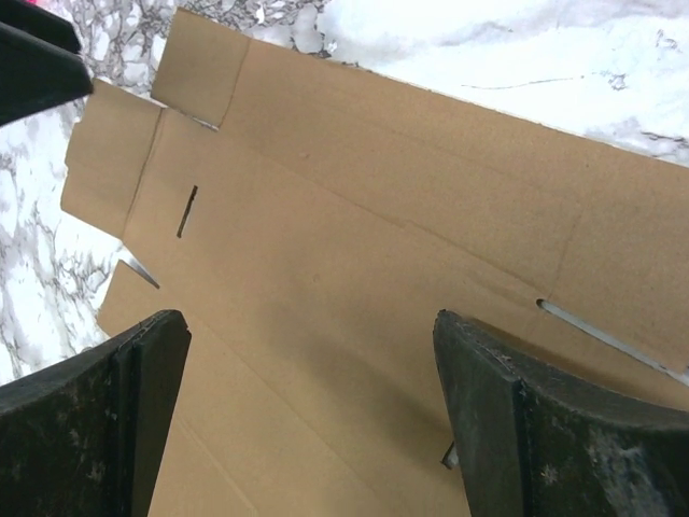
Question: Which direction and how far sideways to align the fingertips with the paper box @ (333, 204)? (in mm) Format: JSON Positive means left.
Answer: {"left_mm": -9}

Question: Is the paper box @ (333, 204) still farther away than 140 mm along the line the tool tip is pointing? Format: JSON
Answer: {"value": false}

